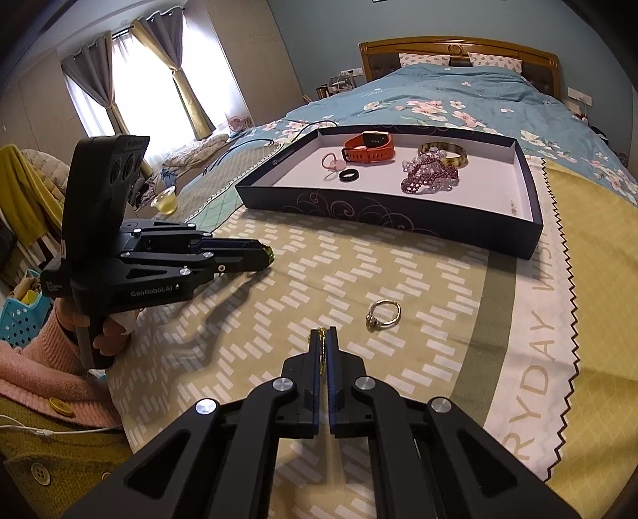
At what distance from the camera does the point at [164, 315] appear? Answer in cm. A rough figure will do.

19 centimetres

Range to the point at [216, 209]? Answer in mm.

311 millimetres

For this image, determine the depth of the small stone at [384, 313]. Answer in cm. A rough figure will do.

14 centimetres

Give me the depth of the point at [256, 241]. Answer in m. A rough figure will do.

0.20 metres

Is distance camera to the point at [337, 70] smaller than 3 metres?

Yes

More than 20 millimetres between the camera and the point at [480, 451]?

Yes

